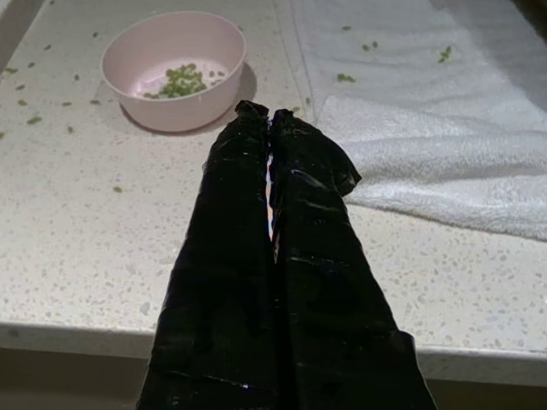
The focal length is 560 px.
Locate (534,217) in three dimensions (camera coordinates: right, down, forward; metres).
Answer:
(0.162, 0.007, 0.373)

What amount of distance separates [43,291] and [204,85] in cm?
22.2

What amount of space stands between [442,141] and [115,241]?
231 mm

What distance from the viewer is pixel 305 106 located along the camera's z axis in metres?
0.463

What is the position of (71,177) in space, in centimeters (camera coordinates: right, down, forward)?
(-15.6, -2.1, 42.1)

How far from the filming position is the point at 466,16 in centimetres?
52.4

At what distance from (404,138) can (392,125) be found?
1.8 cm

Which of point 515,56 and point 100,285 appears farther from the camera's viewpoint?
point 515,56

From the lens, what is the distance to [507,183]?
387 mm

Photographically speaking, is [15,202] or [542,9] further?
[542,9]

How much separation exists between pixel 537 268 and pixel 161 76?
32.8 centimetres

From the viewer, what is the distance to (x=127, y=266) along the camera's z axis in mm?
369

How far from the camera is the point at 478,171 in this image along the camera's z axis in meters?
0.389

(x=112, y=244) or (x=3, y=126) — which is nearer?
(x=112, y=244)

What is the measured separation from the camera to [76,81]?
498 millimetres

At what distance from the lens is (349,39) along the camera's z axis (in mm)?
515

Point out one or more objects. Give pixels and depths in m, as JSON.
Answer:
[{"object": "bowl", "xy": [174, 69], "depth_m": 0.494}]

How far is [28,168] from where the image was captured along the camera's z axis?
429 mm
